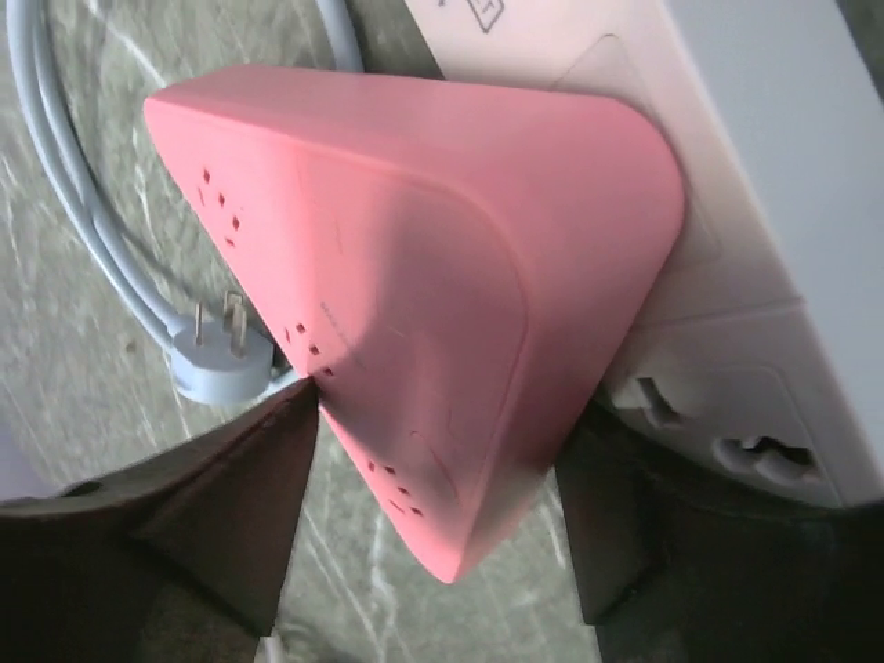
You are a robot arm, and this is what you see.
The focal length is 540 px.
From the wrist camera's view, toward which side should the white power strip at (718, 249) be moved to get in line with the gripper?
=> left
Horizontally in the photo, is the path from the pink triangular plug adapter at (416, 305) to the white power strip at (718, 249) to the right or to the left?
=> right
